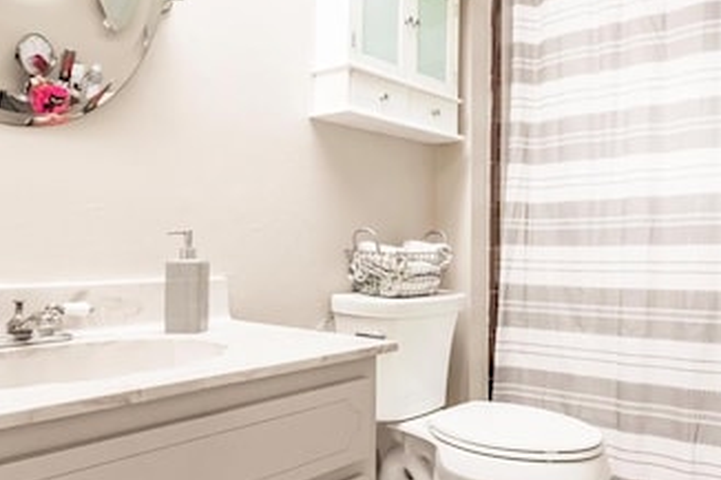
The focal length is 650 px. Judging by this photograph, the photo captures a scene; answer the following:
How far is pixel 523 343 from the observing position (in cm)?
221

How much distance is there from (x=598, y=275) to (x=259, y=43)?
1.24 meters

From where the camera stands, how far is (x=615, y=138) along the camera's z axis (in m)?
2.01

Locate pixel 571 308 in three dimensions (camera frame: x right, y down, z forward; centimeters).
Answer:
(71, 23, 210)

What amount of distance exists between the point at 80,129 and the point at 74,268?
293mm

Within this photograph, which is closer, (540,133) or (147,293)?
(147,293)

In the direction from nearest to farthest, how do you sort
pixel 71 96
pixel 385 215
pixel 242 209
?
1. pixel 71 96
2. pixel 242 209
3. pixel 385 215

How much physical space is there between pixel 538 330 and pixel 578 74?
0.89m

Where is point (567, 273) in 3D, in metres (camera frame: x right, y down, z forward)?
(0.70, 0.11, 2.11)

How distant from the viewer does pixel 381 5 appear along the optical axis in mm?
1915

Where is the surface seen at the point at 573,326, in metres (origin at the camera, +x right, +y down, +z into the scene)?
(0.72, 0.29, 2.09)

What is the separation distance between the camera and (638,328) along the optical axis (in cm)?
193

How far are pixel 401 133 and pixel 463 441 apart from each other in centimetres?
101

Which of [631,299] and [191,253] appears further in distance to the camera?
[631,299]

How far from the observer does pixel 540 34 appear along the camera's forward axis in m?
2.22

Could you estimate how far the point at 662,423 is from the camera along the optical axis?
1.87m

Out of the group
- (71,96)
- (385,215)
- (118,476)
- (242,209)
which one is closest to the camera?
(118,476)

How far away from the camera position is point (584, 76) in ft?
6.84

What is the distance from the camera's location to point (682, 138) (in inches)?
73.0

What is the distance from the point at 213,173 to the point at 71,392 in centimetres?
88

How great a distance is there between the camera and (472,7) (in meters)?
2.26

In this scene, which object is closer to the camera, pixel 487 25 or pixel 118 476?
pixel 118 476

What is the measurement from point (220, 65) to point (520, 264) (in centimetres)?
118
